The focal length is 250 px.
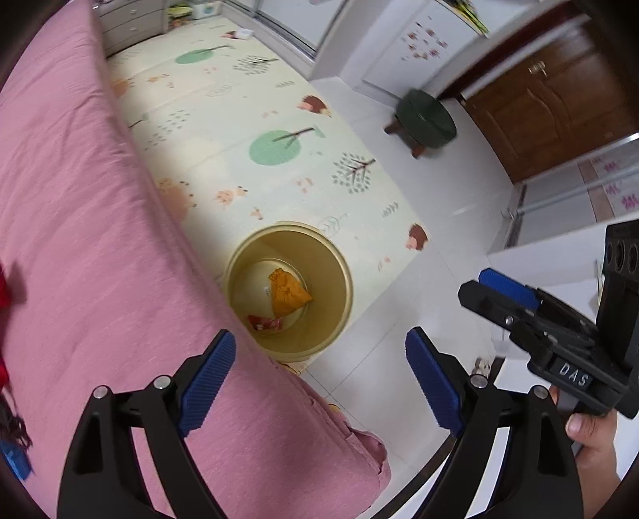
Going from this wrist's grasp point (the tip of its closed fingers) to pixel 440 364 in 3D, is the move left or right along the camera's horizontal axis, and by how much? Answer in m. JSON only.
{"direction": "right", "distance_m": 0.046}

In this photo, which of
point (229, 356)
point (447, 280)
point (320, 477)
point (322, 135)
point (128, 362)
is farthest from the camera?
point (447, 280)

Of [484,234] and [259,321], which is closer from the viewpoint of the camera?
[259,321]

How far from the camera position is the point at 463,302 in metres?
0.132

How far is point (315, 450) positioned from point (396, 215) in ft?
3.046

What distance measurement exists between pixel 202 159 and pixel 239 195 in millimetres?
197

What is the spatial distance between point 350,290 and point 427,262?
64.3 cm

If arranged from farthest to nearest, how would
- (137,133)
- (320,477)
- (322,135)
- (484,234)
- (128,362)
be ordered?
1. (484,234)
2. (322,135)
3. (137,133)
4. (320,477)
5. (128,362)

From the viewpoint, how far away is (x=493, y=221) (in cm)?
136.7

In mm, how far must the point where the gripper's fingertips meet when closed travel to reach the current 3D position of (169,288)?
158

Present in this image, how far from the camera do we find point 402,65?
832mm

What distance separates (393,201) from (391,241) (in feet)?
0.615

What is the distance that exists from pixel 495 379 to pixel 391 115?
1.614 metres

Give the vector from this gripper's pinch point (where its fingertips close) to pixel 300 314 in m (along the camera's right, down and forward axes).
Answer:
(-0.059, 0.109, 0.601)

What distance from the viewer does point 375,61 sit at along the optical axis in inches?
33.57

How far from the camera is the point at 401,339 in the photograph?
90.8 cm

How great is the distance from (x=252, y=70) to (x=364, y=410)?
5.025ft

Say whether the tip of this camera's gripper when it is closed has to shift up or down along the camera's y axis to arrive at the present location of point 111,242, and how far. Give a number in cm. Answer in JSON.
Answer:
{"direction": "up", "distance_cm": 5.9}

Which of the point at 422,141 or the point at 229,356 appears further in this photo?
the point at 422,141

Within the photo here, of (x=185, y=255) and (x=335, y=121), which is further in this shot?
(x=335, y=121)

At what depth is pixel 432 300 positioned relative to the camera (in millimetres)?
1003

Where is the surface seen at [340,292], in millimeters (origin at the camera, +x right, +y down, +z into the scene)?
(47, 58, 565)

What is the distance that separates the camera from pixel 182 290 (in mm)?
207

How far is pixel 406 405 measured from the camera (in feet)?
2.880

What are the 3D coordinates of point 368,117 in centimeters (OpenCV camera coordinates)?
(24.1, -74.8, 105.3)

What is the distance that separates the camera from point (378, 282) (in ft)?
2.925

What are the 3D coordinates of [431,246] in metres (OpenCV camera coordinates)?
(0.511, -0.096, 1.053)
